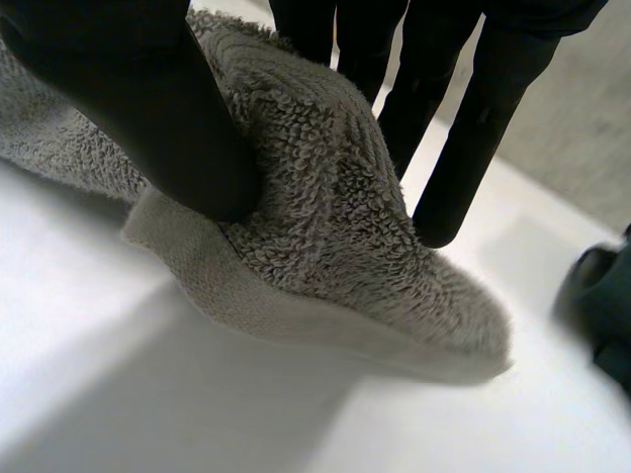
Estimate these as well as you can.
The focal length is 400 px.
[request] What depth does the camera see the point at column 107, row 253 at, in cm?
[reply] 16.8 cm
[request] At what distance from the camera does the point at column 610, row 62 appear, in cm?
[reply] 50.9 cm
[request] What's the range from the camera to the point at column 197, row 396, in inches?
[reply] 5.6 in
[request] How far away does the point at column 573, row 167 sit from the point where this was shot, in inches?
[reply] 22.5 in
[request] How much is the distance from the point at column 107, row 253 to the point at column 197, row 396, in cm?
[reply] 7.3 cm
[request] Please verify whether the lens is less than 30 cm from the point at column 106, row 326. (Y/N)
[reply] Y
